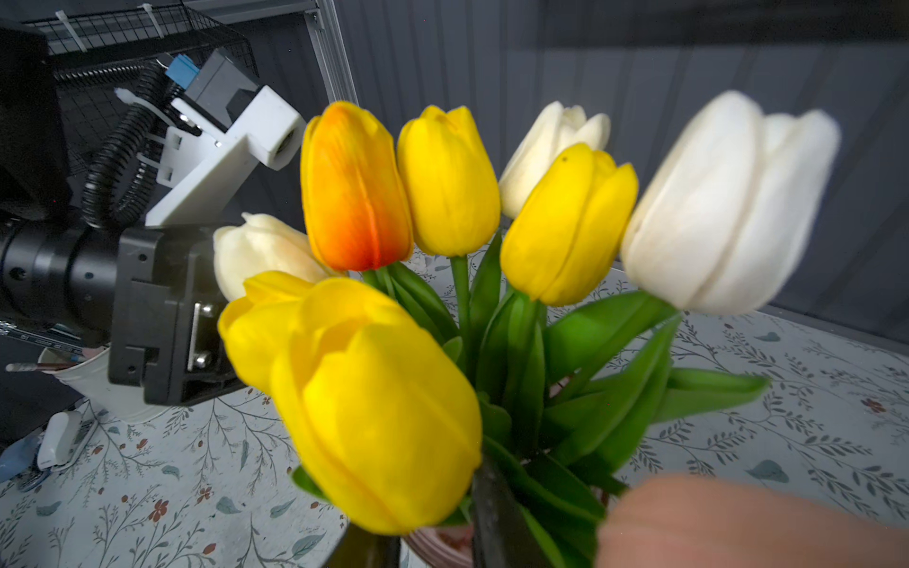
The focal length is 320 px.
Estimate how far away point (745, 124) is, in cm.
6.4
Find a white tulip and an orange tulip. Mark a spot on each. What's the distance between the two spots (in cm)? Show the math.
White tulip: pixel (721, 223), depth ~ 6.5 cm
Orange tulip: pixel (355, 198), depth ~ 9.2 cm
Gap in the image plane ~ 8.3 cm
Depth gap = 9.2 - 6.5 = 2.7 cm
Distance = sqrt(gap in the image plane**2 + depth gap**2) = sqrt(8.3**2 + 2.7**2) = 8.7 cm
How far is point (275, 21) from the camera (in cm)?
56.8
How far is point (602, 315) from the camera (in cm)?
11.6
